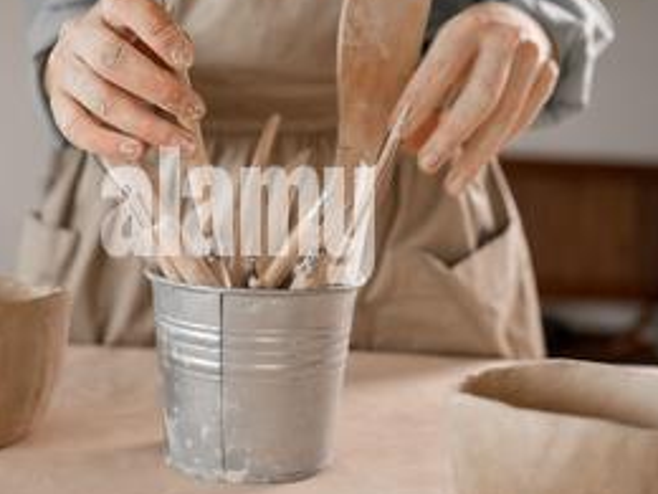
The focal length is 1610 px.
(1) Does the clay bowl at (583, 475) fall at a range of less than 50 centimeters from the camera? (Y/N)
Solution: N
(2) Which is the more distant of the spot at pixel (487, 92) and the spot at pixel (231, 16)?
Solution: the spot at pixel (231, 16)
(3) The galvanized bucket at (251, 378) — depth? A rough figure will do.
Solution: 100 centimeters
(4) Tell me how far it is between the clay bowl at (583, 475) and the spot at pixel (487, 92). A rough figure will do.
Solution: 36 centimeters
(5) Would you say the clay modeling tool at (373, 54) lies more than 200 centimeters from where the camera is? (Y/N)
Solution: N
